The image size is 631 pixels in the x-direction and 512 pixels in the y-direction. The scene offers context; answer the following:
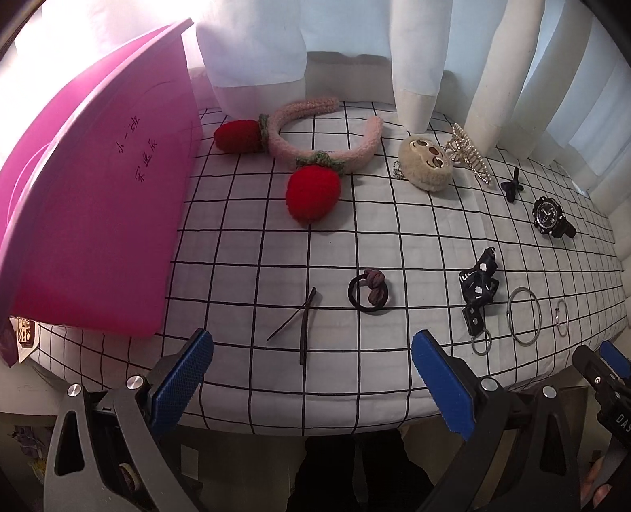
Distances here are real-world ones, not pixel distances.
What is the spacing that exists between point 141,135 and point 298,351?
22.9cm

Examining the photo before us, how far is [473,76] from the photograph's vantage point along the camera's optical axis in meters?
0.27

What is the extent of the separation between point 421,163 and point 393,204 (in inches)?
2.32

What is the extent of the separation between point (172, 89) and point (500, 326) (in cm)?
43.5

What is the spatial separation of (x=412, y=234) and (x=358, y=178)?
91 mm

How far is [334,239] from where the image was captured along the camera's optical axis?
24.8cm

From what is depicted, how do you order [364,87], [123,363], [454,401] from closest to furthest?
[454,401] → [123,363] → [364,87]

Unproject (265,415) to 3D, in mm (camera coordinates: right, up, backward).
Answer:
(-43, -139, -181)

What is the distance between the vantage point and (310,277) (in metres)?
0.23

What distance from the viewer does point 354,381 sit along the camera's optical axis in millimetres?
194

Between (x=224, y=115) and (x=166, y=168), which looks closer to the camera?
(x=166, y=168)

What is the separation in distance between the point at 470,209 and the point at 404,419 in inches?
10.02

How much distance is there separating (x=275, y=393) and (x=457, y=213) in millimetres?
279

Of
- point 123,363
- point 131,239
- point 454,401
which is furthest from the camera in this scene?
point 123,363

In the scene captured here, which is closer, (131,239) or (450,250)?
(131,239)

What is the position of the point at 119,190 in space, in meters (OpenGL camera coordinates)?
(-0.140, 0.048, -0.132)

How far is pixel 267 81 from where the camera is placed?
0.858 ft

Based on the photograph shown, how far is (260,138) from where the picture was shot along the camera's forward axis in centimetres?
27.5

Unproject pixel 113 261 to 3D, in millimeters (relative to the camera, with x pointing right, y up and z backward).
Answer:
(-141, -3, -131)

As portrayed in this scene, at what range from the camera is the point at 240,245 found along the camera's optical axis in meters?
0.24

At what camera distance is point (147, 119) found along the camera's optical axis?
5.96 inches

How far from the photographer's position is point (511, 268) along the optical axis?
23.9cm
